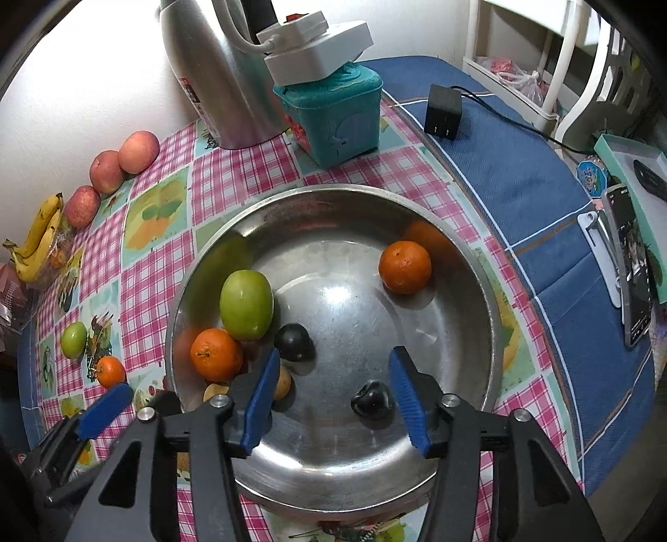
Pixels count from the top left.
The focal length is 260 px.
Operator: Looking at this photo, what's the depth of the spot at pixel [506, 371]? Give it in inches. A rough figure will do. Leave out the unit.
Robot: 6
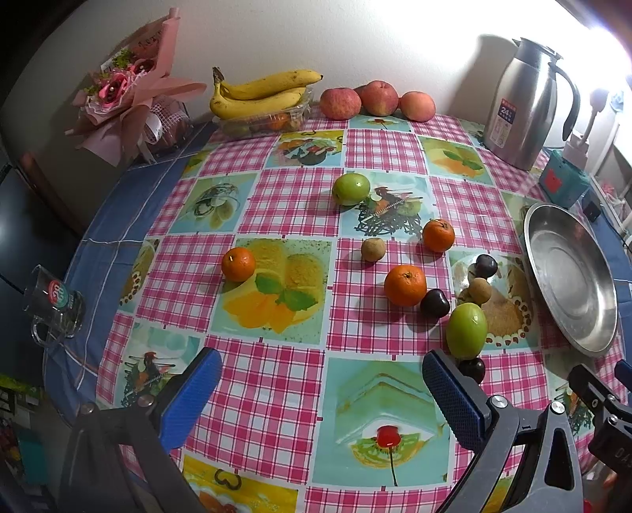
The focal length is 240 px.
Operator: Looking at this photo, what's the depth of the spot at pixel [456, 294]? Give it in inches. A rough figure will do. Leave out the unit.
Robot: 9
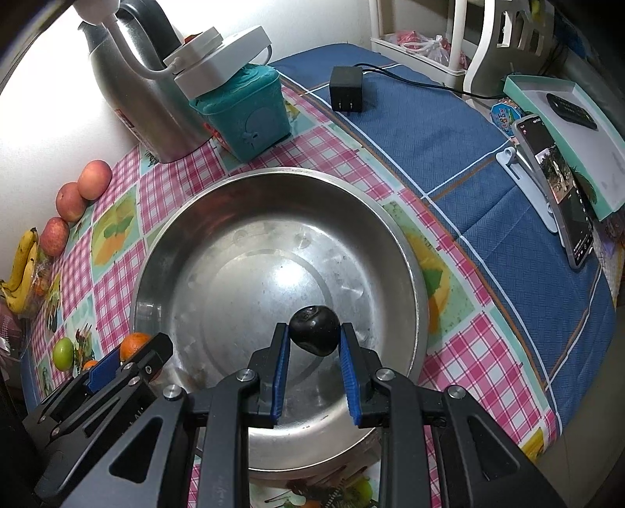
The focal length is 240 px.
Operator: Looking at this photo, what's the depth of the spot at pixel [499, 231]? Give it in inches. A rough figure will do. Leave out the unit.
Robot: 7
